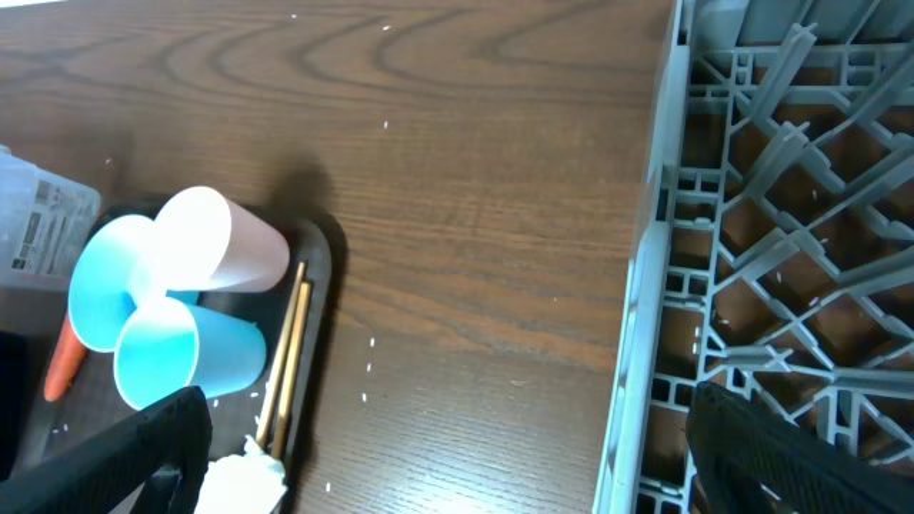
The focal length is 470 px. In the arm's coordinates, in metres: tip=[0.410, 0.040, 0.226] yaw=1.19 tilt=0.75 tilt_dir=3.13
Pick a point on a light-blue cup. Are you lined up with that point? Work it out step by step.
Light-blue cup: at (197, 357)
Spot straight below the gripper: (565, 395)
Error right in the picture ≈ -0.230 m
Error up in the picture ≈ 0.022 m
Picture right, in the arm's axes = (cos(yaw), sin(yaw)) = (cos(1.19), sin(1.19)) = (0.372, 0.928)
Picture up, in the arm's axes = (-sin(yaw), cos(yaw)) = (-0.928, 0.372)
Move = error right · picture right + error up · picture up = -0.230 · (0.372, 0.928) + 0.022 · (-0.928, 0.372) = (-0.106, -0.205) m
New position = tip + move = (0.410, 0.040) + (-0.106, -0.205) = (0.304, -0.165) m
Length of the move = √((-0.106)² + (-0.205)²) = 0.231 m
Lined up (within 0.02 m)? 0.231 ≥ 0.02, so no
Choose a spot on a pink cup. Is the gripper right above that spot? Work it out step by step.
Pink cup: at (220, 252)
Spot straight below the gripper: (565, 395)
Error right in the picture ≈ -0.221 m
Error up in the picture ≈ 0.094 m
Picture right, in the arm's axes = (cos(yaw), sin(yaw)) = (cos(1.19), sin(1.19)) = (0.372, 0.928)
Picture up, in the arm's axes = (-sin(yaw), cos(yaw)) = (-0.928, 0.372)
Move = error right · picture right + error up · picture up = -0.221 · (0.372, 0.928) + 0.094 · (-0.928, 0.372) = (-0.169, -0.170) m
New position = tip + move = (0.410, 0.040) + (-0.169, -0.170) = (0.241, -0.130) m
Length of the move = √((-0.169)² + (-0.170)²) = 0.240 m
Lined up (within 0.02 m)? 0.240 ≥ 0.02, so no
